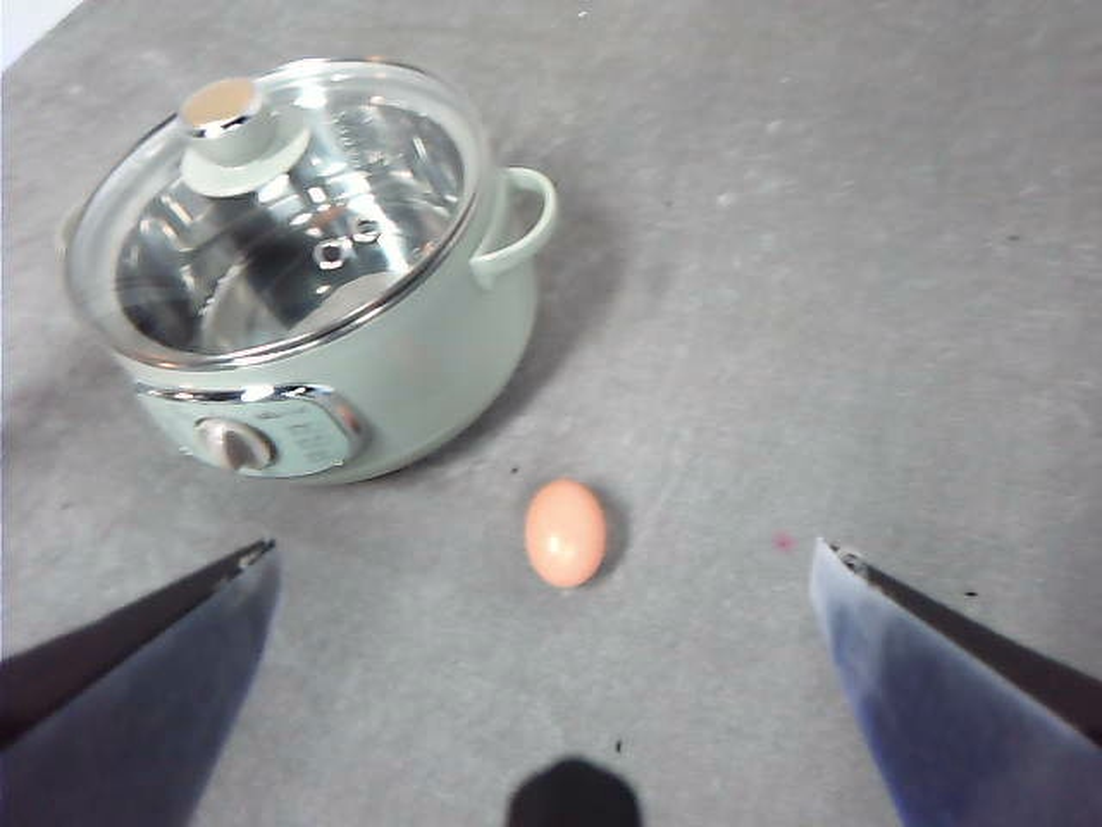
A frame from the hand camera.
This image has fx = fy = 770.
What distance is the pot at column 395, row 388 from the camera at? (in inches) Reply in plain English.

The pot at column 395, row 388 has a depth from the camera of 15.9 inches.

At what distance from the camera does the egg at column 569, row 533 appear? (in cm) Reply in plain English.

In this image, the depth of the egg at column 569, row 533 is roughly 39.8 centimeters.

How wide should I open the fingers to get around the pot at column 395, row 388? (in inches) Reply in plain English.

The true width of the pot at column 395, row 388 is 9.5 inches.

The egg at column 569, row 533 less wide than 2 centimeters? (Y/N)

N

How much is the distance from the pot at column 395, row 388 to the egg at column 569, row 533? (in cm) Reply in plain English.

The vector from the pot at column 395, row 388 to the egg at column 569, row 533 has a length of 11.7 centimeters.

